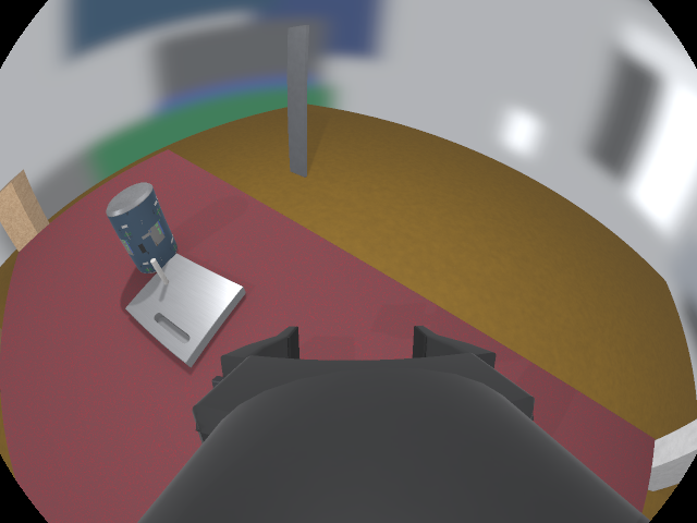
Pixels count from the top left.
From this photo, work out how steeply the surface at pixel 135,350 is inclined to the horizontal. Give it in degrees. 0
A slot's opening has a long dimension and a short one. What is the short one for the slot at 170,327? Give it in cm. 1
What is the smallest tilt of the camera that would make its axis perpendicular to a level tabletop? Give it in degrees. 44
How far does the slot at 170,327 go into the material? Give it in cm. 1
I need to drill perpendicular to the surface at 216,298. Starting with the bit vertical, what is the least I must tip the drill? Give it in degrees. 0
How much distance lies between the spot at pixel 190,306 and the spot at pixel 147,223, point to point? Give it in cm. 12
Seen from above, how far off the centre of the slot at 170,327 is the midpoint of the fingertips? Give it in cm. 20
